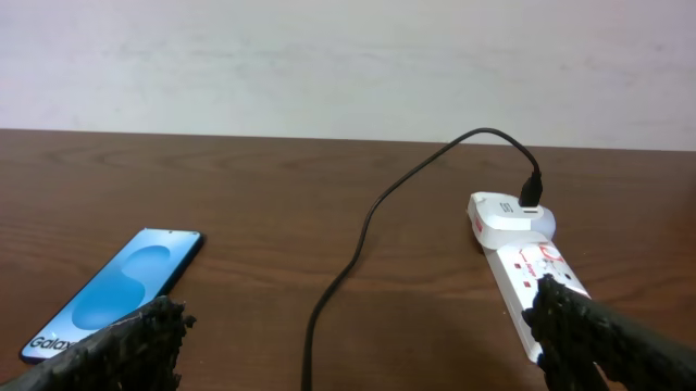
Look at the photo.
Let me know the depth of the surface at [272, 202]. 445 mm
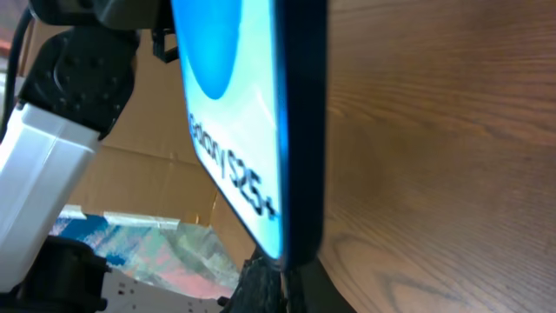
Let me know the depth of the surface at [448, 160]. 346 mm
